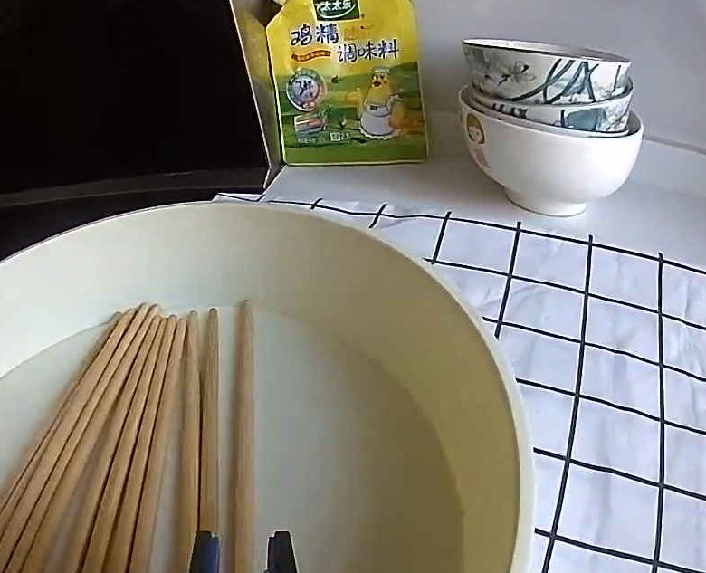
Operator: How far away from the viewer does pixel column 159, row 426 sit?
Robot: 0.217m
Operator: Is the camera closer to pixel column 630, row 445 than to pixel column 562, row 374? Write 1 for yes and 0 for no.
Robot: 1
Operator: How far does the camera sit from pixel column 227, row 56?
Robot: 0.403m
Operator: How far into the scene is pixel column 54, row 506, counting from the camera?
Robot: 0.182m
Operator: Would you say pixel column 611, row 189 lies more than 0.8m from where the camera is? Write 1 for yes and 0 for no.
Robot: 0
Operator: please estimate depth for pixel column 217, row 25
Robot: 0.387m
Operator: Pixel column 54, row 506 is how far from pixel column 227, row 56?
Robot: 0.348m
